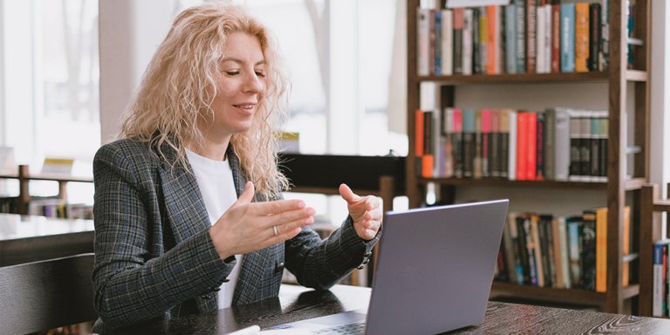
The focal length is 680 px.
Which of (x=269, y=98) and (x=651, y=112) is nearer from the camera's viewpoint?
(x=269, y=98)

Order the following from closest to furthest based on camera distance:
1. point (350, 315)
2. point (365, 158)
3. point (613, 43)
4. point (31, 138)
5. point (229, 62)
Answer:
point (350, 315) → point (229, 62) → point (613, 43) → point (365, 158) → point (31, 138)

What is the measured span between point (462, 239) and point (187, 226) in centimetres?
59

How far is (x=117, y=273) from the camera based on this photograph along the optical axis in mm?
1217

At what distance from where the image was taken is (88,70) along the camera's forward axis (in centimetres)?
460

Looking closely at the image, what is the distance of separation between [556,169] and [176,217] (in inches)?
64.0

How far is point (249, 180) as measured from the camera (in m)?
1.59

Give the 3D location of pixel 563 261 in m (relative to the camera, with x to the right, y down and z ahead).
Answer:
(0.85, 0.35, 2.52)

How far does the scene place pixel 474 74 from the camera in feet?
8.63

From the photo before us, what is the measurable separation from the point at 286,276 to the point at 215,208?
1681 millimetres

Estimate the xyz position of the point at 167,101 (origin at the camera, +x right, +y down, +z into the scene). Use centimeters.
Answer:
(-36, -14, 148)

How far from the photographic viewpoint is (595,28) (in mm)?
2387

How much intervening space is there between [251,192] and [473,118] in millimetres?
1692

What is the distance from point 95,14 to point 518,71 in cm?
313

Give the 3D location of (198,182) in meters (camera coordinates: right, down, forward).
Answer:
(-0.30, 0.03, 1.47)

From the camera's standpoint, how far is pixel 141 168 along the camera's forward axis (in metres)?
1.34

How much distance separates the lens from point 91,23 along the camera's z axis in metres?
4.59

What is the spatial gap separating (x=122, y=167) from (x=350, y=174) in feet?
5.81

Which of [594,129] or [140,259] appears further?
[594,129]

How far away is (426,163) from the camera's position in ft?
9.06

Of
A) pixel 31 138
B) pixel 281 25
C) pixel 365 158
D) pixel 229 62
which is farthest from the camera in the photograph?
pixel 31 138

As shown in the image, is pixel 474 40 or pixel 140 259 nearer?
pixel 140 259

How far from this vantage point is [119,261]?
1.23m
